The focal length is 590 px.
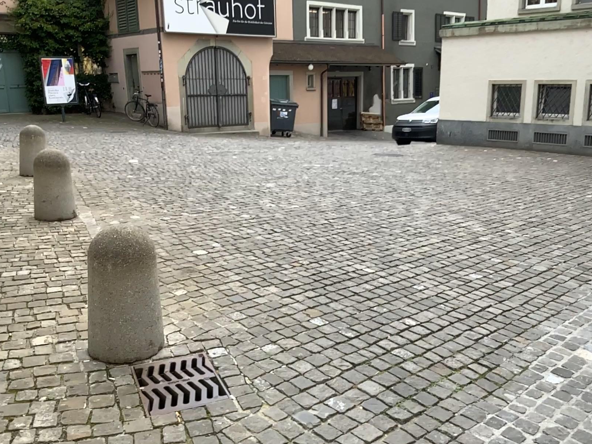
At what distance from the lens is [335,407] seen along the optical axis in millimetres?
2751

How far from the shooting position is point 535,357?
3.46 meters

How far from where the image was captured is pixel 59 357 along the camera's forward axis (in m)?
3.14

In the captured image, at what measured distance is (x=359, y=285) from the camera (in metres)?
4.43

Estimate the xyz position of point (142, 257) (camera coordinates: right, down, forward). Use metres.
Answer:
(-0.77, 0.18, 2.99)

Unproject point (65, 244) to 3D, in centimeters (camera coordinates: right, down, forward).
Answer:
(-195, 19, 501)

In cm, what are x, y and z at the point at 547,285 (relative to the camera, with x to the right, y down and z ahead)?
(202, 51, 474)

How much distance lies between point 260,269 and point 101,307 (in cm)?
180

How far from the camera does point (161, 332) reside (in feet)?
10.8

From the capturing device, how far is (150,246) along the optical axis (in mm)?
3020

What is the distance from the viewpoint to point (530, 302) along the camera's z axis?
4.35 metres

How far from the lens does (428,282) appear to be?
4.59m

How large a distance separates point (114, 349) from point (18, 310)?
1.10 m

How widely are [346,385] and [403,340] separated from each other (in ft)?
2.28

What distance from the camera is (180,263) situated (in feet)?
15.2
